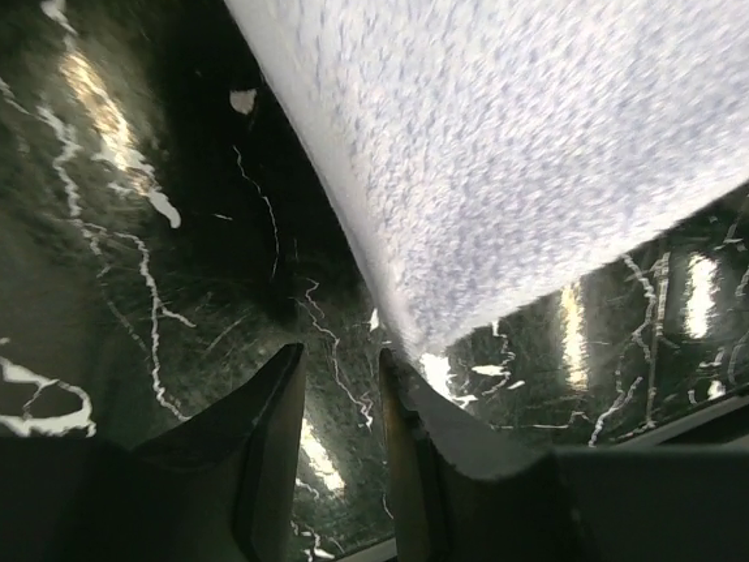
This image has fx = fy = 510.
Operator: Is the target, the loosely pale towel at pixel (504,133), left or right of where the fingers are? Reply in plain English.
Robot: Right!
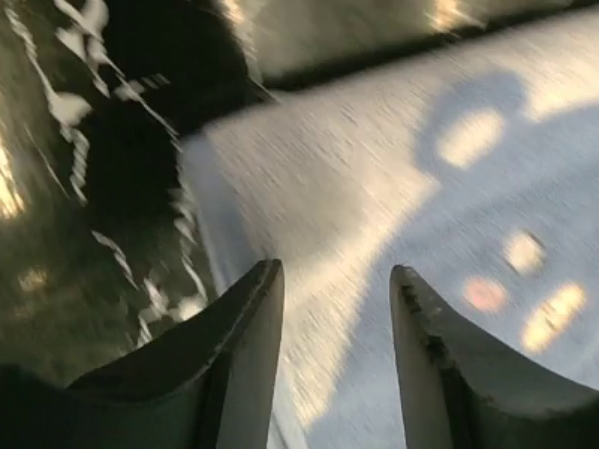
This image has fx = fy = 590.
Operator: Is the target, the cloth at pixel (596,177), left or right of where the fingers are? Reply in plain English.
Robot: Right!
